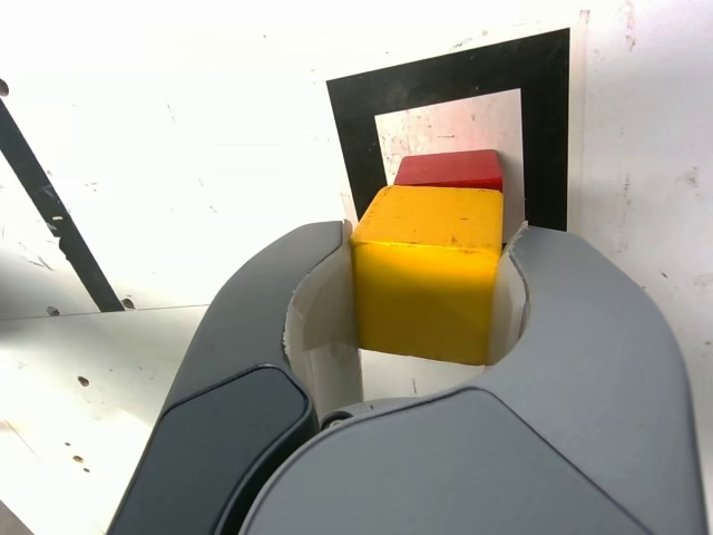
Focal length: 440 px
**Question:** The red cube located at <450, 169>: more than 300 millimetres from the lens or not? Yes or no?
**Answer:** no

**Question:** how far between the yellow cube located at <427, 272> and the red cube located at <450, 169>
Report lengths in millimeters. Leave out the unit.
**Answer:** 74

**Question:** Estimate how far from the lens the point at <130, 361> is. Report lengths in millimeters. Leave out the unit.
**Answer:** 311

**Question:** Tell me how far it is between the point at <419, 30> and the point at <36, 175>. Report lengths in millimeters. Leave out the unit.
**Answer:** 221

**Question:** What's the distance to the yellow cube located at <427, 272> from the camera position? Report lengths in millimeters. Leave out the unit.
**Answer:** 111

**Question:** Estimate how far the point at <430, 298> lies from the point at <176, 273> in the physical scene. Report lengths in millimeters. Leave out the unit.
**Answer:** 193

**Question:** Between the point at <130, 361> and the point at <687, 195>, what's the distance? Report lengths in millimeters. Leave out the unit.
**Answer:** 343

